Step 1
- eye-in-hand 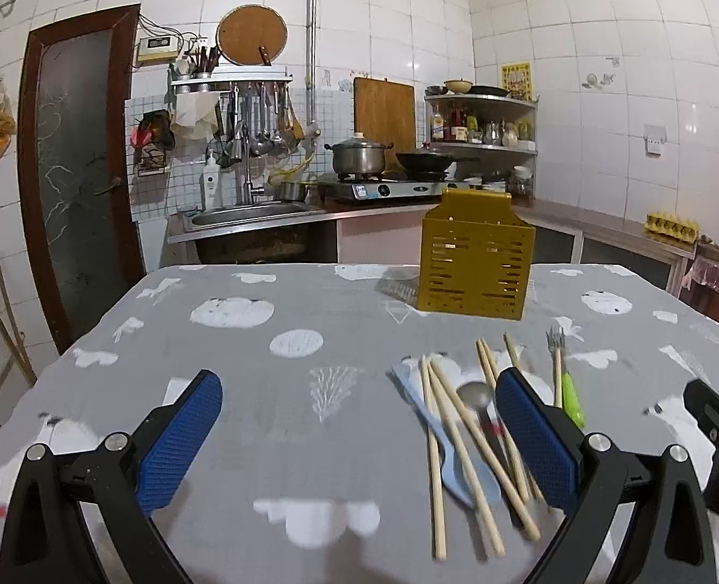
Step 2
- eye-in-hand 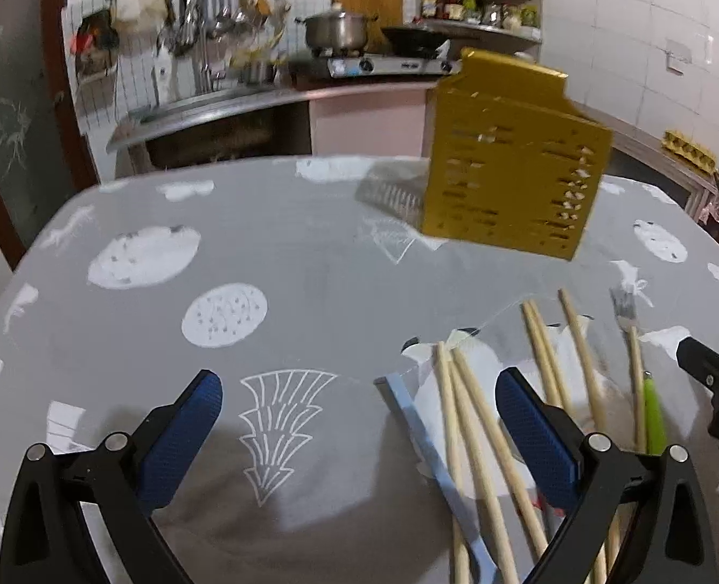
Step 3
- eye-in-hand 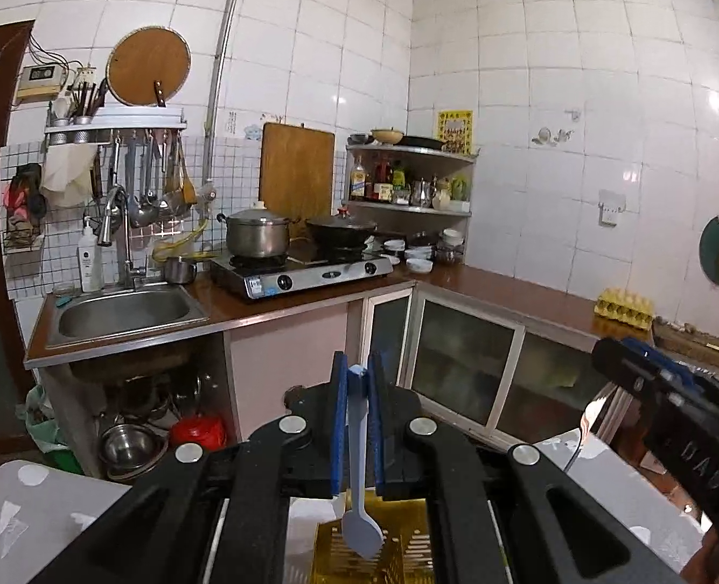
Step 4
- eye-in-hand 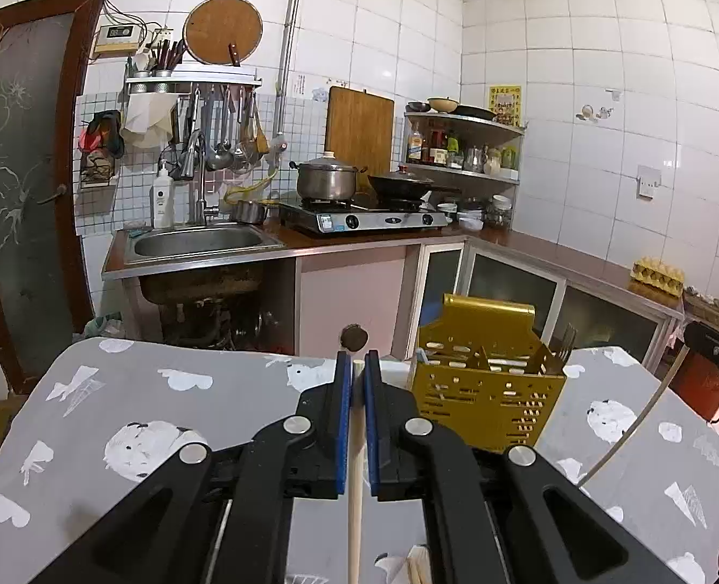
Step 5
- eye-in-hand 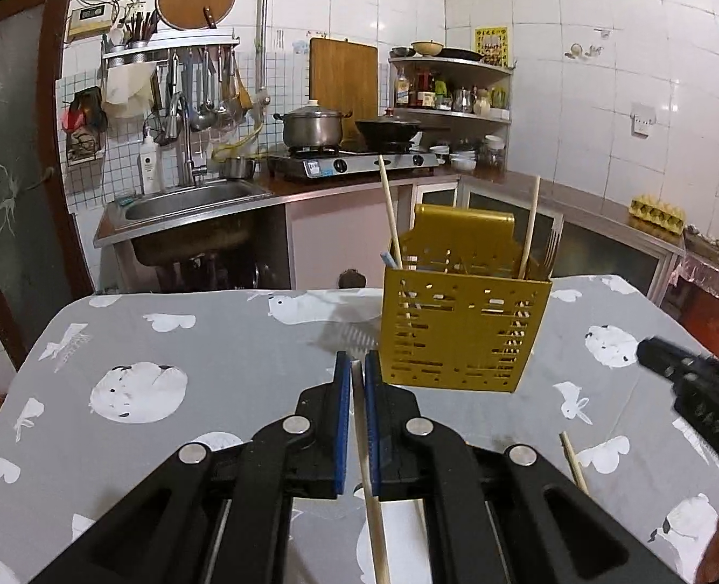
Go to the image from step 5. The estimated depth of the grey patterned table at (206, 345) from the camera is 36.4 cm.
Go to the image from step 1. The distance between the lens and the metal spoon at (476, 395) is 28.7 cm.
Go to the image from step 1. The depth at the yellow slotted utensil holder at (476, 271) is 42.2 cm.
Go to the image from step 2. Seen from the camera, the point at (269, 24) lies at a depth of 105.7 cm.
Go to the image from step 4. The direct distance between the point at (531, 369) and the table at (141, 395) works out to 47.0 cm.
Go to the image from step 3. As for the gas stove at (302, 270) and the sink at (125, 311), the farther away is the gas stove.
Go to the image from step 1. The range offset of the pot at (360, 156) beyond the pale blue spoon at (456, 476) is 118.0 cm.
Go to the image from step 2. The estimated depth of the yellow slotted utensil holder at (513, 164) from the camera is 22.7 cm.
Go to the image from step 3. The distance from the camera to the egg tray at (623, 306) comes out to 109.0 cm.
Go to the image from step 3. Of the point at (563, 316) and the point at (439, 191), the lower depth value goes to the point at (563, 316).
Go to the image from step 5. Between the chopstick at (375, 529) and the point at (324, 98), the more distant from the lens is the point at (324, 98).
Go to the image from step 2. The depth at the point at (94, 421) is 14.2 cm.
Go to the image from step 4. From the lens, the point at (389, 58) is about 159.8 cm away.
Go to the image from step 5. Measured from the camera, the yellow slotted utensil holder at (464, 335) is 29.4 cm away.
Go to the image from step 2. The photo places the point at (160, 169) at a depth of 85.5 cm.
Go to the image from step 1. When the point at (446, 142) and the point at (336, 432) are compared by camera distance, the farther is the point at (446, 142).
